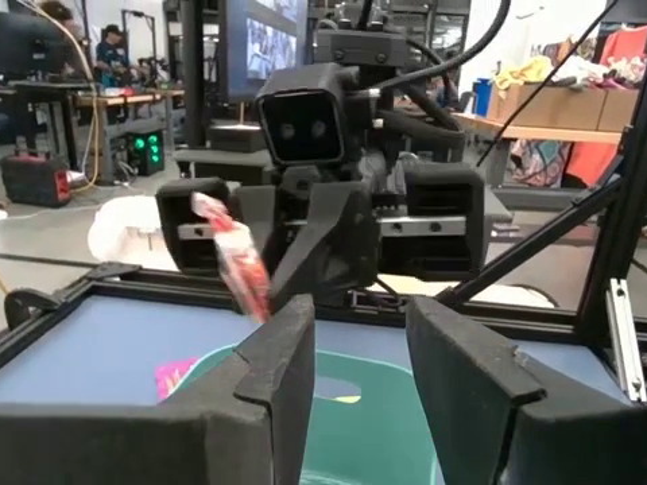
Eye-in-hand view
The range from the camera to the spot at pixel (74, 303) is 61.9 cm.
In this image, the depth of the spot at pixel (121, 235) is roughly 174.2 cm.
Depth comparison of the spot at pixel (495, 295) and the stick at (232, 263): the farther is the spot at pixel (495, 295).
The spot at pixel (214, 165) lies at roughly 102.2 cm from the camera.
